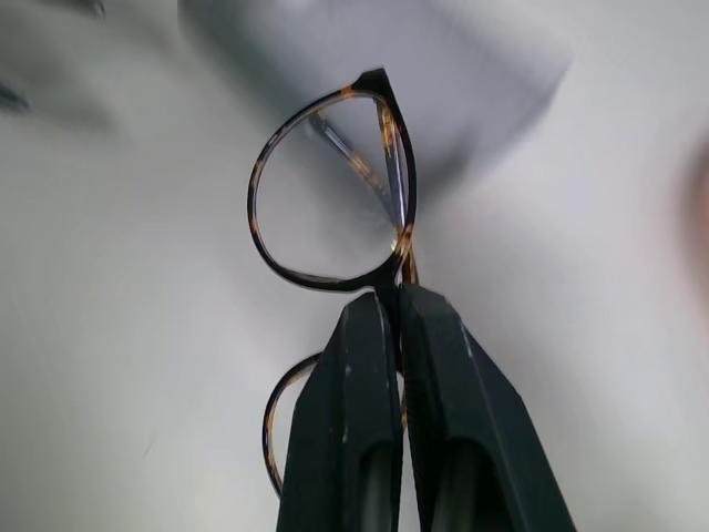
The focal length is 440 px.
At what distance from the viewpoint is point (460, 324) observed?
0.248 ft

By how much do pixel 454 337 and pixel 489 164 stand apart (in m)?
0.180

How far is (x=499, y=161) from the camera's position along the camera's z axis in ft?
0.762

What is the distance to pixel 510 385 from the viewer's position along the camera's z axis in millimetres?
68

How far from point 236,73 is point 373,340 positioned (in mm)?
211

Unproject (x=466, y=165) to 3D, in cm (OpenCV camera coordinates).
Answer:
(6.1, -5.2, 22.7)

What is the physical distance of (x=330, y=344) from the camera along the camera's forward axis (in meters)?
0.080

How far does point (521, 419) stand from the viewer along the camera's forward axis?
0.209 feet

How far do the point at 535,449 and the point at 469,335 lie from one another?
2.0cm

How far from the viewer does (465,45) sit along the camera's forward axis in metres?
0.263

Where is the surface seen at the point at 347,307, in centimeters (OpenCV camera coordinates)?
(0.0, 0.8, 8.5)

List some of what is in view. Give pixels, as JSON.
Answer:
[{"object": "glasses", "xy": [332, 194]}]

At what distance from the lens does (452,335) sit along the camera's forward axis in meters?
0.073

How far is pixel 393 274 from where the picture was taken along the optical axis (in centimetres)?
10.7
